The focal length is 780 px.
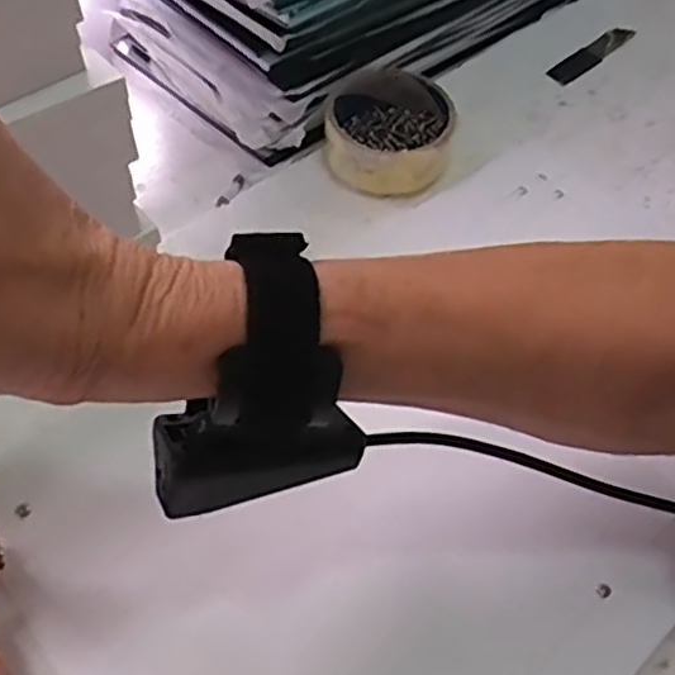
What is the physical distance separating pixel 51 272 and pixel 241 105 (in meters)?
0.361

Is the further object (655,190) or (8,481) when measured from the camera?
(655,190)

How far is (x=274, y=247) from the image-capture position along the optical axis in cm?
23.8

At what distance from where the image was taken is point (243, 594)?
13.00 inches

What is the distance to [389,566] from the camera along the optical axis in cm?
33.5

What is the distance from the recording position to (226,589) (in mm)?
333

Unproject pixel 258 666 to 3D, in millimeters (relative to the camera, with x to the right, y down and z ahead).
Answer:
(-29, 127, 314)

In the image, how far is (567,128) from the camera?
54.9 centimetres

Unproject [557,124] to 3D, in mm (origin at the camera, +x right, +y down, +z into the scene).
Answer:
(163, -157, 552)

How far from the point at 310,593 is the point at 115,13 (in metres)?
0.469

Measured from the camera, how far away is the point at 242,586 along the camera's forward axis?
0.332m

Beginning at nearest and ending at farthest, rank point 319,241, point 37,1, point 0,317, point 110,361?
point 0,317 → point 110,361 → point 37,1 → point 319,241

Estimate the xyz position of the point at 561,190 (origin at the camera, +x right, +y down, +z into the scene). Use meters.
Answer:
(0.149, -0.097, 0.496)

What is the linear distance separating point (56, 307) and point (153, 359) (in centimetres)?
2.9

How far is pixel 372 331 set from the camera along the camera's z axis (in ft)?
0.775

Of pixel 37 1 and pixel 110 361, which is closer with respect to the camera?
pixel 110 361

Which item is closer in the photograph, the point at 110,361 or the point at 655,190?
the point at 110,361

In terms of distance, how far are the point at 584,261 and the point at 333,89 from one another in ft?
1.006

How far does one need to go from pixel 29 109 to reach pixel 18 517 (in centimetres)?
18.2

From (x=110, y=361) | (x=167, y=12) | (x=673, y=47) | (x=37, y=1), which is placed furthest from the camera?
(x=673, y=47)

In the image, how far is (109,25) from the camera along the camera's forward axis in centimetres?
60.8

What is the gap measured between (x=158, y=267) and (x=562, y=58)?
511 millimetres

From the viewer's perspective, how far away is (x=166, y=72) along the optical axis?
59.1cm
